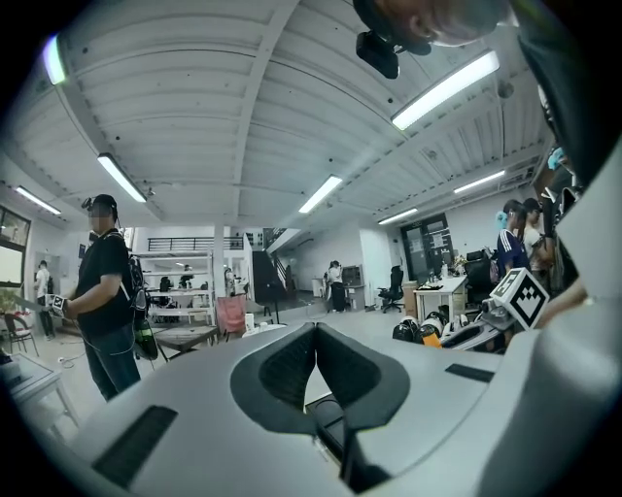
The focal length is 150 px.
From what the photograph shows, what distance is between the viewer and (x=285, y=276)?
661.7 centimetres

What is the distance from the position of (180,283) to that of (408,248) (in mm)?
7873

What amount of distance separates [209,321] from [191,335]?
138.1 cm

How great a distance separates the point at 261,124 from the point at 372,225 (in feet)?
13.148

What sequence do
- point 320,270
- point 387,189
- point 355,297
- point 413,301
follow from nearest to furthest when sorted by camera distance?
1. point 413,301
2. point 387,189
3. point 355,297
4. point 320,270

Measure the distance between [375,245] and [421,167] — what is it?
258.0cm

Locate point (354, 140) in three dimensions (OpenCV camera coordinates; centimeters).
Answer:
(53.8, -150.2, 169.2)

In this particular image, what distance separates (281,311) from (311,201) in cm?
284.5

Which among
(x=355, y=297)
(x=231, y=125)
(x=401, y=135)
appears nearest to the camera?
(x=231, y=125)

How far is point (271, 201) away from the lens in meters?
3.161

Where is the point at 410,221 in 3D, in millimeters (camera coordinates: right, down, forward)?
(3327, -1000, 4545)

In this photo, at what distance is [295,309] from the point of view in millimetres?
3880

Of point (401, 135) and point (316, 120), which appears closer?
point (316, 120)

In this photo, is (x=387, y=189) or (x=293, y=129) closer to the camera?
(x=293, y=129)

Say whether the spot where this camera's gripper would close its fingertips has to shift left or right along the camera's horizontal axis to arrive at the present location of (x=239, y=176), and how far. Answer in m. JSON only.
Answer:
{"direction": "left", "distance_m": 1.110}

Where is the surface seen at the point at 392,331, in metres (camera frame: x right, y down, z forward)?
(1.452, 1.523, 2.376)

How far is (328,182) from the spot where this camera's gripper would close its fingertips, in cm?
215.9

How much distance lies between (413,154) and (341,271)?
11.329ft

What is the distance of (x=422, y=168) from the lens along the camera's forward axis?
7.366 feet

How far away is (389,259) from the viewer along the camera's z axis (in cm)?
458.3

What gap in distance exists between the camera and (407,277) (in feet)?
15.631

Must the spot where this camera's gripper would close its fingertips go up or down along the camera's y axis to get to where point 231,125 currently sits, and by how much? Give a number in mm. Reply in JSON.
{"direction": "up", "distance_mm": 1485}

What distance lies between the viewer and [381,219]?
4.158 m

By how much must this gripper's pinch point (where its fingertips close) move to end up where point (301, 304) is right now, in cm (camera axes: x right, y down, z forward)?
(-40.2, 160.8, 426.3)

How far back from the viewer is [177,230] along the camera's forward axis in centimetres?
622.8

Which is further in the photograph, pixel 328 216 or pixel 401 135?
pixel 328 216

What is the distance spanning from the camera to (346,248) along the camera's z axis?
14.762 ft
